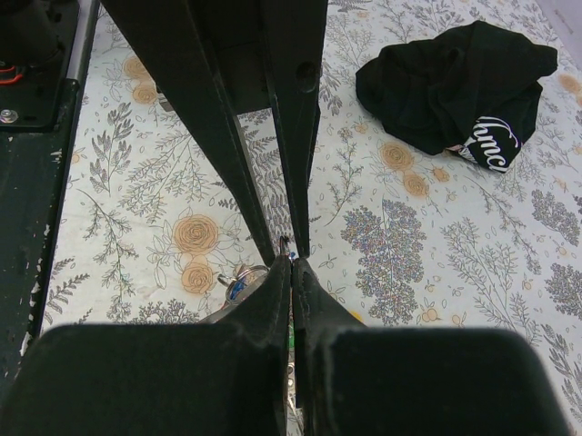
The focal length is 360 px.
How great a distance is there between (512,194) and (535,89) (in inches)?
5.41

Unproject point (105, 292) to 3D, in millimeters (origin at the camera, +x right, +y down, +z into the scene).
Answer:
(-152, 56, 284)

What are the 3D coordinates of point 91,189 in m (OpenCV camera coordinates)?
(-0.184, -0.030, 0.320)

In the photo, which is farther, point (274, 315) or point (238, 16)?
point (238, 16)

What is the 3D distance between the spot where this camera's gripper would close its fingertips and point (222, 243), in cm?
18.2

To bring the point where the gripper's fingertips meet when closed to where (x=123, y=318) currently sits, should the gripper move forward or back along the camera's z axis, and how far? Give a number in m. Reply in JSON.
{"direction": "forward", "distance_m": 0.129}

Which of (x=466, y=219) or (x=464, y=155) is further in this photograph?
(x=464, y=155)

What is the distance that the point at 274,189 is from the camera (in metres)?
0.355

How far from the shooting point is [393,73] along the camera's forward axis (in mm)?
404

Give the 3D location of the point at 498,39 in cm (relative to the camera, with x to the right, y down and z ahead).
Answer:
(25.7, -23.0, 44.2)

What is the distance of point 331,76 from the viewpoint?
0.443 metres

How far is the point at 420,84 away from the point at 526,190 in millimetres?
178

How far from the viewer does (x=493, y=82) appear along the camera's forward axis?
0.394m

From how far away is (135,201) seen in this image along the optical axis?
32.2 centimetres

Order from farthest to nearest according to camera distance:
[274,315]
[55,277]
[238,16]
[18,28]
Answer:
1. [18,28]
2. [55,277]
3. [238,16]
4. [274,315]

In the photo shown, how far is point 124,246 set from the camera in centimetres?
30.2

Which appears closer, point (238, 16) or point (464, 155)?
point (238, 16)

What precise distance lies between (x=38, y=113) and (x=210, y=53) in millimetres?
318

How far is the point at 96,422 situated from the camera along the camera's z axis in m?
0.029

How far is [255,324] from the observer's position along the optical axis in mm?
80

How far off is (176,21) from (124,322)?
0.247 m

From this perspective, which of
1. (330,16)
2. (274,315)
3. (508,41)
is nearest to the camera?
(274,315)

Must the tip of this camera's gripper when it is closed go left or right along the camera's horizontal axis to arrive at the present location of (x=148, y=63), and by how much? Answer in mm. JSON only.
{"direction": "left", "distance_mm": 42}

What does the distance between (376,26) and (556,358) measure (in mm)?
464

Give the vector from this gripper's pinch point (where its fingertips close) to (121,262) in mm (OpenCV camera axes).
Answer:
(-144, 16, 147)

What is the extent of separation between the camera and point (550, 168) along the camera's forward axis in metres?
0.443

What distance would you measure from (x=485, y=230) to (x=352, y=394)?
404mm
